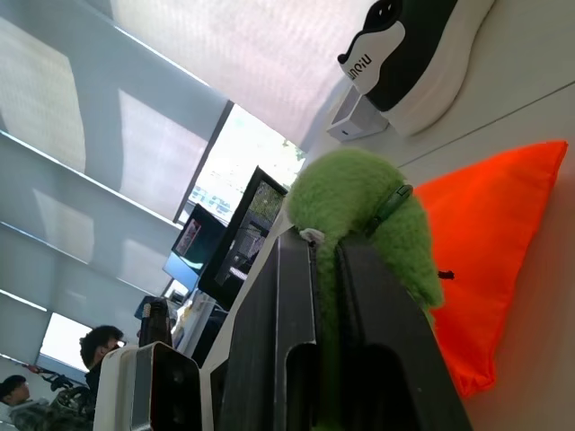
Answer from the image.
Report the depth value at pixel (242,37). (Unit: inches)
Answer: 42.5 in
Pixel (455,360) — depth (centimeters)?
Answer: 16.1 cm
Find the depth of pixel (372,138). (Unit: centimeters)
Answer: 50.3 cm
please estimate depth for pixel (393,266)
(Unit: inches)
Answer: 3.8 in
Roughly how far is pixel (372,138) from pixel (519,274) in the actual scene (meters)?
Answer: 0.350 m
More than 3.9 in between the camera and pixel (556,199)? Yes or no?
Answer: Yes
